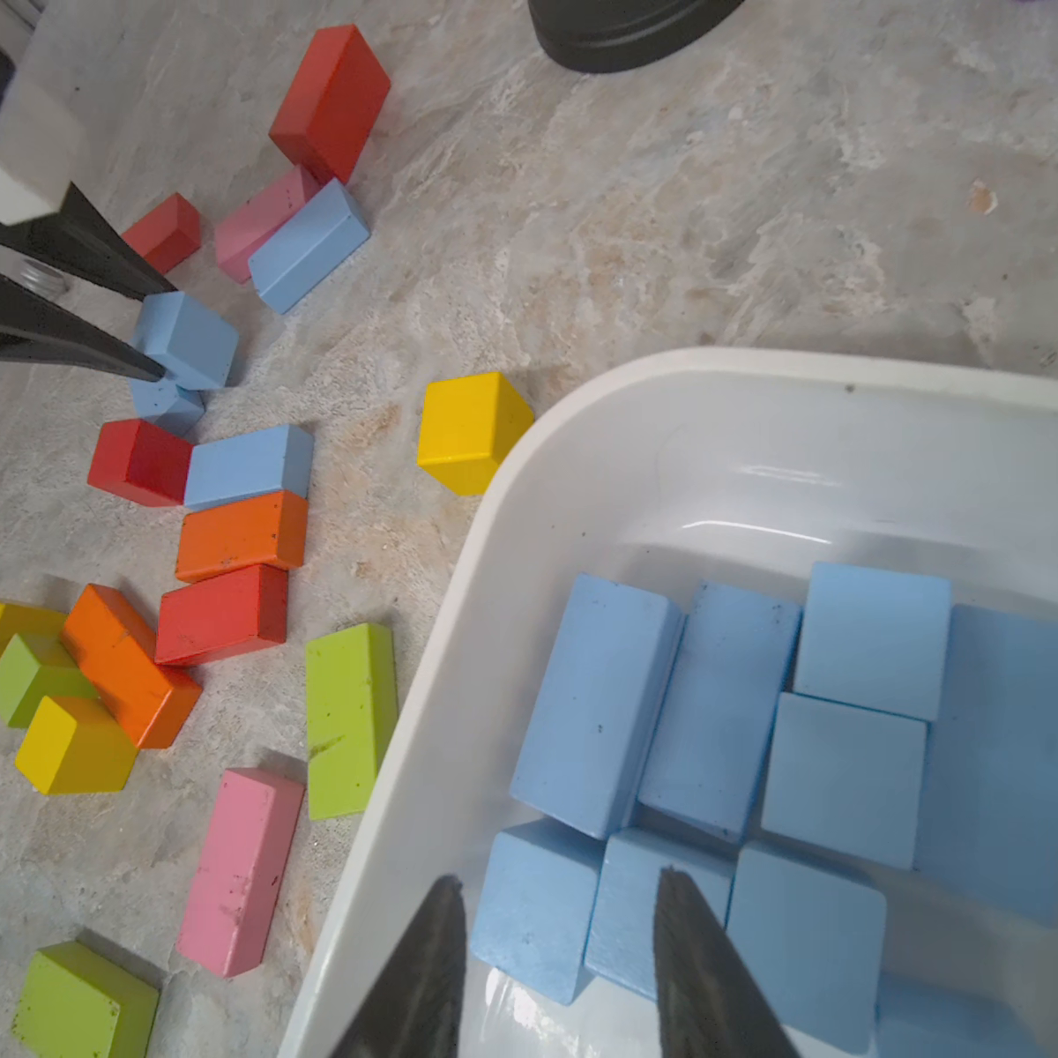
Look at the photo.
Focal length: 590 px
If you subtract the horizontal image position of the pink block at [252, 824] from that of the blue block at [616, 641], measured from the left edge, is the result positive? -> yes
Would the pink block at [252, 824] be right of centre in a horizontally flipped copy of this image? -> yes
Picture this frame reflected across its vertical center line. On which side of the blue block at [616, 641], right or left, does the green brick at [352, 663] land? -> right
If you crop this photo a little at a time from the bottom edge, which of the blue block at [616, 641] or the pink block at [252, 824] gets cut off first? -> the pink block
